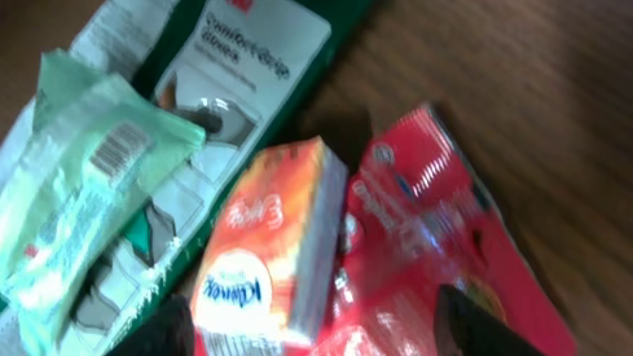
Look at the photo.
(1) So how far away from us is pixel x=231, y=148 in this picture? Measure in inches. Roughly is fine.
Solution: Estimated at 7 inches.
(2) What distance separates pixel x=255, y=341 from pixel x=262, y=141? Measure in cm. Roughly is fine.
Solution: It comes to 8 centimeters.
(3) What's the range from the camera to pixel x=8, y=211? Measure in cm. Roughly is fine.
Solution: About 17 centimeters.
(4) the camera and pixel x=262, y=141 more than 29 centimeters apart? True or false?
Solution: False.
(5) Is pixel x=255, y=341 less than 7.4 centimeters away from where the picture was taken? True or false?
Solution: False.
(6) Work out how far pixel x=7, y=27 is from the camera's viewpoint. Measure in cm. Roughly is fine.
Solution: Depth: 24 centimeters.
